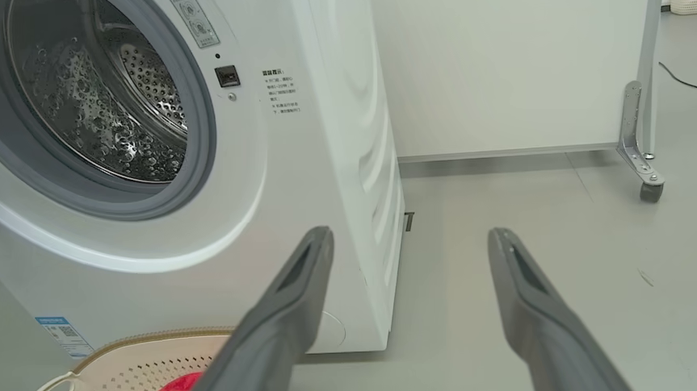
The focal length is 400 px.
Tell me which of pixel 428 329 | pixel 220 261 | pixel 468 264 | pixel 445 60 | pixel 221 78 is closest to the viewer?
pixel 221 78

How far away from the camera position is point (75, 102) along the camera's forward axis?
69.5 centimetres

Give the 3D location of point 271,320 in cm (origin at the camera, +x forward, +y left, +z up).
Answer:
(7.7, 1.5, -2.4)

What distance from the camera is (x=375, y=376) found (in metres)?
0.59

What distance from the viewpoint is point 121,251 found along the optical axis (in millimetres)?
577

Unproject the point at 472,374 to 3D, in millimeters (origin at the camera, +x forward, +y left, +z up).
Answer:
(553, -178, -260)

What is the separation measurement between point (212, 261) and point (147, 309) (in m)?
0.16

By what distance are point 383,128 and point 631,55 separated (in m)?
0.57

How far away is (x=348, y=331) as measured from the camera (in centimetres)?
57.5

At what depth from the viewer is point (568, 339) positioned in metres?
0.07

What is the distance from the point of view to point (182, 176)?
0.48 meters

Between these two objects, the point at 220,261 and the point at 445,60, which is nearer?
the point at 220,261

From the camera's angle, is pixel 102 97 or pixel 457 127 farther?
pixel 457 127

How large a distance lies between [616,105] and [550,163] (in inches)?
8.78

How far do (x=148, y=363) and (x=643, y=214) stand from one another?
93.9cm

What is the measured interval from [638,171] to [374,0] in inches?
26.88

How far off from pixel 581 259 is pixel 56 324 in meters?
0.91

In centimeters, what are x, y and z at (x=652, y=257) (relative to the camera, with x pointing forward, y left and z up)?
(66.2, -55.4, -11.4)

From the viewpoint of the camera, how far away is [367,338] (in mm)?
579

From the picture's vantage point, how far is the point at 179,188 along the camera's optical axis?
497mm

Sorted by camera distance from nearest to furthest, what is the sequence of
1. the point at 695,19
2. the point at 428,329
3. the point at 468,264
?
the point at 428,329 → the point at 468,264 → the point at 695,19

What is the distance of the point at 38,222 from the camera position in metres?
0.57

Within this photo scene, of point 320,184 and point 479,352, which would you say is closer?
point 320,184
